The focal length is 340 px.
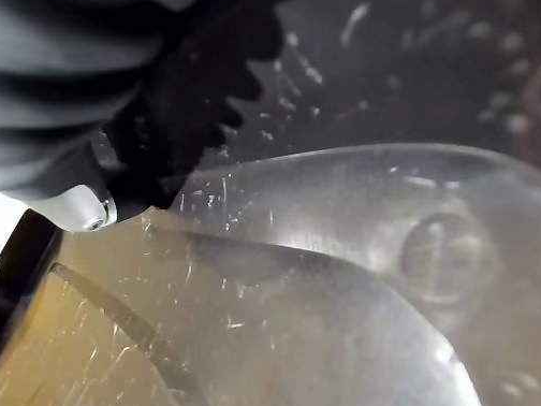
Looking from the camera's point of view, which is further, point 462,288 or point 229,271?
point 229,271

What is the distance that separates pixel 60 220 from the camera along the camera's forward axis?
0.264 ft

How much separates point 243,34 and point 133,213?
0.190 feet

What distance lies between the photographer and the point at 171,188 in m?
0.105

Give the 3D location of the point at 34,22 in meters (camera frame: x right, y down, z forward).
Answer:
(-0.030, -0.023, 0.042)

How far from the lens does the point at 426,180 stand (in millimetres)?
67

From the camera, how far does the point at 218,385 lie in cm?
7.5

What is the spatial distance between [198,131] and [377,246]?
0.170 feet

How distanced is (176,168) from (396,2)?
0.068m

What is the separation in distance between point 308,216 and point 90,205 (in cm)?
5.3

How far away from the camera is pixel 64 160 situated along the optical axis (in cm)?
6.8

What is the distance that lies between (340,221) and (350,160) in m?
0.013

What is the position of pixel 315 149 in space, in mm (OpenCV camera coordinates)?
(10, -12, 77)

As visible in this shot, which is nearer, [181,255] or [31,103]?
[31,103]

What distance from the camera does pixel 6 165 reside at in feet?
0.189

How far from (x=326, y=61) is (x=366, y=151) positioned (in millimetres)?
20

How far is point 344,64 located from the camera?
6.2cm

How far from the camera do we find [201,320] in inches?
3.31

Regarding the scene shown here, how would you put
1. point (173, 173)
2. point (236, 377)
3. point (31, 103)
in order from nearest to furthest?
point (31, 103)
point (236, 377)
point (173, 173)

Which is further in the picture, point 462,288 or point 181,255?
point 181,255

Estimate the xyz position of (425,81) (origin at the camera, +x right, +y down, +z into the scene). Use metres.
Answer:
(0.024, -0.019, 0.056)

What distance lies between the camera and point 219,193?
93mm

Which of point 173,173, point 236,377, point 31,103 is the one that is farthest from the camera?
point 173,173
